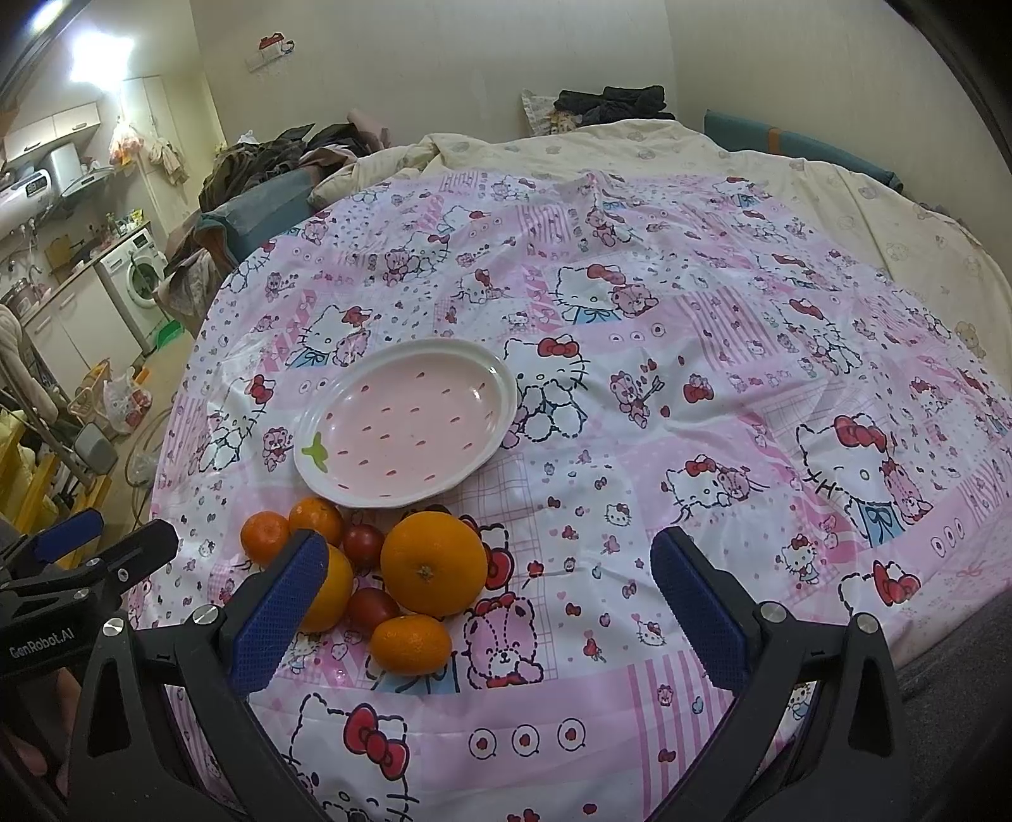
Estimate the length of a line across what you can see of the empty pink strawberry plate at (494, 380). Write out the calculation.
Actual size ≈ 19.5 cm
Opposite edges: (301, 476), (509, 372)
Apparent size = √((509 − 301)² + (476 − 372)²) = 233 px
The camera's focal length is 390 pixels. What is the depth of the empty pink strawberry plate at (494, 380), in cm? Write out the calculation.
Depth = focal length × actual size ÷ apparent size = 390 × 19.5 ÷ 233 = 32.6 cm
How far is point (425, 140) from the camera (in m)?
0.95
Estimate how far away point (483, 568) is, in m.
0.21
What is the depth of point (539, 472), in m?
0.28
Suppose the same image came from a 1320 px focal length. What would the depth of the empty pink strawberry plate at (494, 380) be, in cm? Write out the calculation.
Depth = focal length × actual size ÷ apparent size = 1320 × 19.5 ÷ 233 = 110.5 cm
